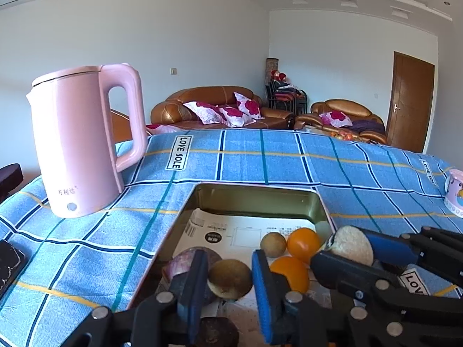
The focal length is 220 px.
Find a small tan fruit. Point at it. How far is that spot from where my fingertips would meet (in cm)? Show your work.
Where the fingertips would meet: at (228, 258), depth ≈ 13.1 cm
Small tan fruit: at (272, 245), depth ≈ 20.5 cm
Ahead = object depth − fingertip depth = 20.5 − 13.1 = 7.4 cm
Right of the fingertips ≈ 4.3 cm
Down from the fingertips ≈ 0.7 cm
Distance = √(ahead² + right² + down²) = √(7.4² + 4.3² + 0.7²) = 8.6 cm
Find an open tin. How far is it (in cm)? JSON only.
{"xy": [257, 195], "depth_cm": 26.2}
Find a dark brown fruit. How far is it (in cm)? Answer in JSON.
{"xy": [212, 336], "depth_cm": 12.0}
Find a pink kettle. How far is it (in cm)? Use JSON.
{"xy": [80, 141], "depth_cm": 23.8}
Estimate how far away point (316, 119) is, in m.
3.066
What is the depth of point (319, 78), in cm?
343.7
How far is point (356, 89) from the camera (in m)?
3.114
